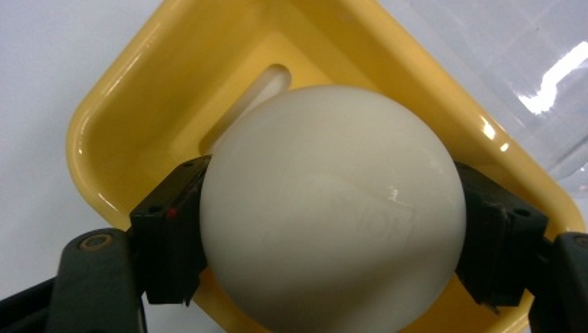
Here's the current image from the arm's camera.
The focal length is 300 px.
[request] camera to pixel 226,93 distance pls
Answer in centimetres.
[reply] Depth: 10.6 centimetres.
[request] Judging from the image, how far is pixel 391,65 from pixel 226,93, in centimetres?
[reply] Around 5.6 centimetres, point to point.
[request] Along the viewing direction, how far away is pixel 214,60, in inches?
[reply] Maybe 3.8 inches.
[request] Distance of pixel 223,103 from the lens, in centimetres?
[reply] Approximately 10.6 centimetres.
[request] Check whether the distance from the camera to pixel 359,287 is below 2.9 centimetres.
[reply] no
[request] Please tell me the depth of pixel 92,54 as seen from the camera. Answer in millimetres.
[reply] 117 millimetres from the camera.
